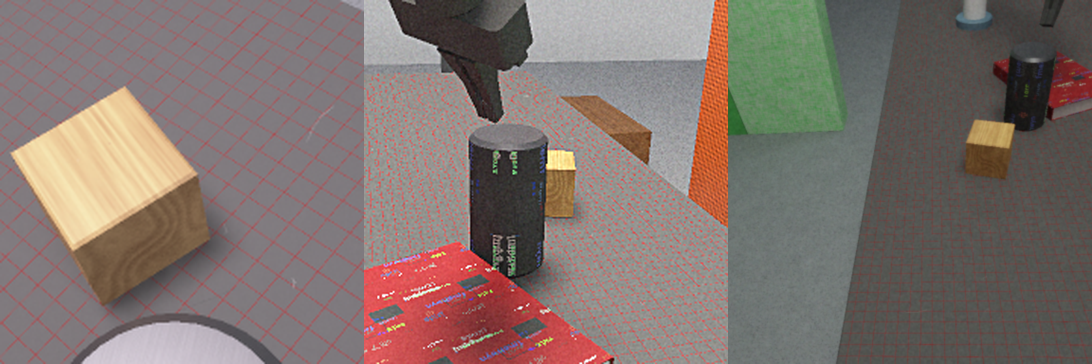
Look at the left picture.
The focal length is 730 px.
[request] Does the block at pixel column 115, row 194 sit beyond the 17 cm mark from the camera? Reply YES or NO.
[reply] YES.
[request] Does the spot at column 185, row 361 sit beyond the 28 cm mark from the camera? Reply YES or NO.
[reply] NO.
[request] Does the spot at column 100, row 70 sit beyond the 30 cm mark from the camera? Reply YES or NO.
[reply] YES.
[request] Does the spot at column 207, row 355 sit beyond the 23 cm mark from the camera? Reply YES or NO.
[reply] NO.
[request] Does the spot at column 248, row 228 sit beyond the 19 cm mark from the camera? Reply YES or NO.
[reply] YES.
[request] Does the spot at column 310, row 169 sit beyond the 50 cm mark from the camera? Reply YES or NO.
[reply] NO.
